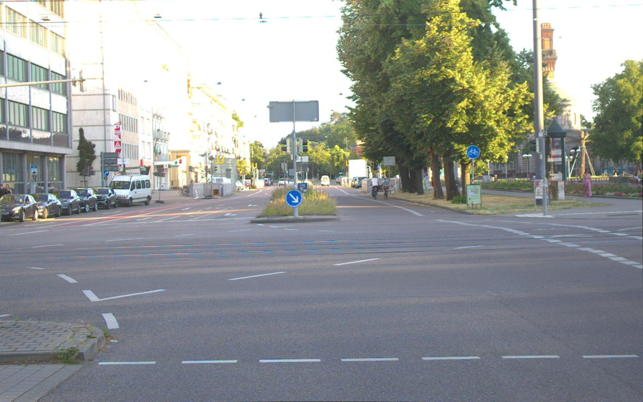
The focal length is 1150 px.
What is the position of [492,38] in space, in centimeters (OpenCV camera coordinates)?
(1024, -930, 6798)

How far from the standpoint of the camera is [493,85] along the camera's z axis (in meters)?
56.7

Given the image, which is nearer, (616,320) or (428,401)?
(428,401)

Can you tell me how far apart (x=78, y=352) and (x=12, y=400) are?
5.65ft

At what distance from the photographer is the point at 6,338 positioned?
35.7 feet

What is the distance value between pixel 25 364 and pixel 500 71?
52547 mm

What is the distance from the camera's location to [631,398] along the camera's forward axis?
8258mm

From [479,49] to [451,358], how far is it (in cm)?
5022

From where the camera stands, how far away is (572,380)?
8.98m

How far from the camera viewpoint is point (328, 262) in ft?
67.1

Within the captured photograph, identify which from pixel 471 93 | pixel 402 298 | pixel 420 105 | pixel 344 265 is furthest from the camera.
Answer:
pixel 420 105

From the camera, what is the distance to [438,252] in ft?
73.0

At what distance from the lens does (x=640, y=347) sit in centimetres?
1083

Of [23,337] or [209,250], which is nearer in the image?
[23,337]

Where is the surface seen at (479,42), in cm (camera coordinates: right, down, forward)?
(813, -781, 5843)

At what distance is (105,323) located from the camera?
12.8 metres

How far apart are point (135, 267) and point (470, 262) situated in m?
5.81

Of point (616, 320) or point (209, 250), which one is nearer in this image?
point (616, 320)

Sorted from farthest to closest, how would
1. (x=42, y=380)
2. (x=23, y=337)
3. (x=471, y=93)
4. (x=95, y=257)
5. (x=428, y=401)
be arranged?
(x=471, y=93)
(x=95, y=257)
(x=23, y=337)
(x=42, y=380)
(x=428, y=401)

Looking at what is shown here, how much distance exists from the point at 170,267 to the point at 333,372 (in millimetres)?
10659

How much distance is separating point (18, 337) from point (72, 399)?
277 cm

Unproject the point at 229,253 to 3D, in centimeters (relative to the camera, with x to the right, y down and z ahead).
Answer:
(-186, 116, 2365)

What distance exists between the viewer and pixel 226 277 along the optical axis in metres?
17.9
